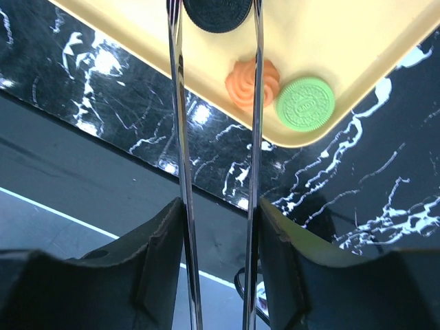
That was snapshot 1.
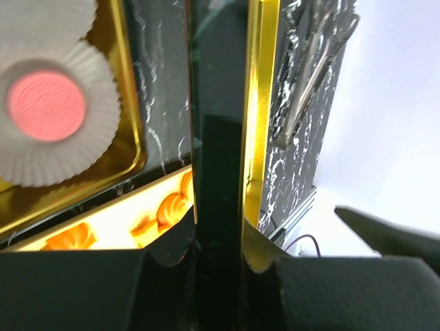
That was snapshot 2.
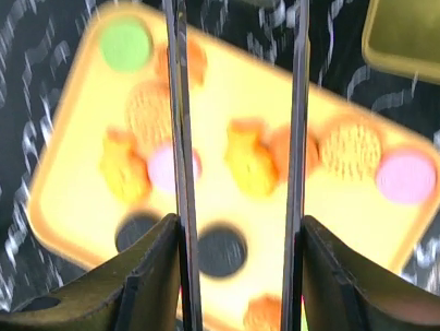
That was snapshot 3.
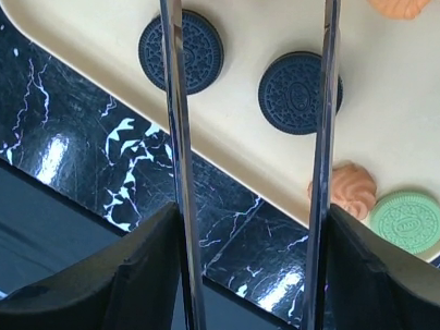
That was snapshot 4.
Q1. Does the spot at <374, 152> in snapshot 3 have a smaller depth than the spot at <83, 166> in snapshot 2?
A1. Nope

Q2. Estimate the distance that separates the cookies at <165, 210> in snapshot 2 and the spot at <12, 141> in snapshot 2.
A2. Roughly 6.5 inches

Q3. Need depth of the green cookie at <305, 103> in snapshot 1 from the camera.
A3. Roughly 8.3 inches

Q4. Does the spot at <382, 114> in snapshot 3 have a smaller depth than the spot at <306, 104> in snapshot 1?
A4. Nope

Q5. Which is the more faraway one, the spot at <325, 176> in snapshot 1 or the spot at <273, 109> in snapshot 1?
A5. The spot at <325, 176> in snapshot 1

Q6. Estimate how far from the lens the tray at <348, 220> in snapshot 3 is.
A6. Roughly 13.3 inches

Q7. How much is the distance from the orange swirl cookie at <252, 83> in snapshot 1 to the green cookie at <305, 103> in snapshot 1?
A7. Roughly 1.8 inches

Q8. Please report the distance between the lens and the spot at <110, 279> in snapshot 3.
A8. Roughly 3.6 inches

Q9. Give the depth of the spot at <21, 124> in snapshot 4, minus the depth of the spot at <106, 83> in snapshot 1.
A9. 2.6 inches

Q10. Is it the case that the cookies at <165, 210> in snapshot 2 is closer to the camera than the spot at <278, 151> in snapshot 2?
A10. Yep

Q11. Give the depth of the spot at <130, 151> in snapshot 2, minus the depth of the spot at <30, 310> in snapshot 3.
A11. 5.0 inches

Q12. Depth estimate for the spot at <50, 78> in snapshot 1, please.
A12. Roughly 9.0 inches

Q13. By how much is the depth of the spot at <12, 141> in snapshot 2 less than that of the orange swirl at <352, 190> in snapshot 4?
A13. 3.5 inches

